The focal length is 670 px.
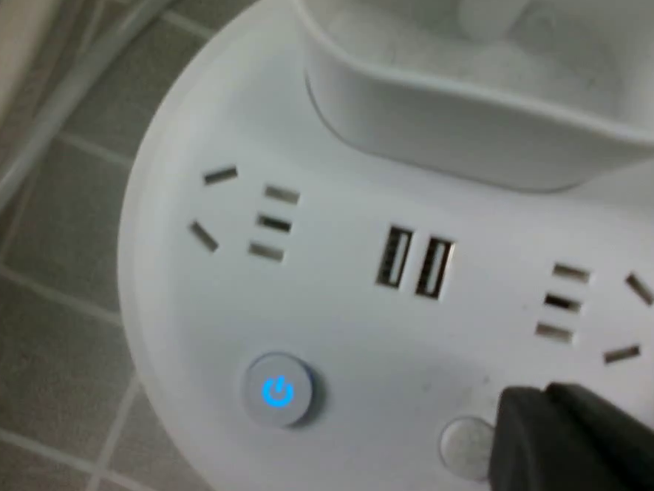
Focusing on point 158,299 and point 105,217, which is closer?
point 158,299

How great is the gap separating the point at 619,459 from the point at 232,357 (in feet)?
0.263

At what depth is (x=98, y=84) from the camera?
170 mm

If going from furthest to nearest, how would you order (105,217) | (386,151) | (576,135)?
(105,217) > (386,151) > (576,135)

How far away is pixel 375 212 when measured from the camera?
0.458ft

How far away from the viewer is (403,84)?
0.284 ft

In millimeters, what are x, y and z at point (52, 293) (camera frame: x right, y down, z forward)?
(-71, 12, 170)

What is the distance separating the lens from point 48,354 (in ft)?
0.558

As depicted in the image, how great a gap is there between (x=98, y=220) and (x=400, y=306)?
8.2 cm

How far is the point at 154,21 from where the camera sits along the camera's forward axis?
0.170 metres

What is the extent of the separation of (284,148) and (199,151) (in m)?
0.018

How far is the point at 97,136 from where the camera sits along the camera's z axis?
0.170 metres

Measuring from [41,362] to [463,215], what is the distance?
0.112 m

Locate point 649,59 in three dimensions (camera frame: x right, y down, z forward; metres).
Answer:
(0.058, -0.034, 0.126)

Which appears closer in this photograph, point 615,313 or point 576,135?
point 576,135

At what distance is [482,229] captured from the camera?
139 millimetres

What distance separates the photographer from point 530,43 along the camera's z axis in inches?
5.51

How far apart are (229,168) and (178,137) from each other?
0.013 metres

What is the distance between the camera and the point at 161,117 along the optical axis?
0.478ft

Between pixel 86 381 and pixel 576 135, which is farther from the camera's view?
pixel 86 381

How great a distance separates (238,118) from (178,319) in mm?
45

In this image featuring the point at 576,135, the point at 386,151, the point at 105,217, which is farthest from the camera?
the point at 105,217

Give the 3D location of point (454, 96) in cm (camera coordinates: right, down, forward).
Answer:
(1.6, -1.9, 8.7)
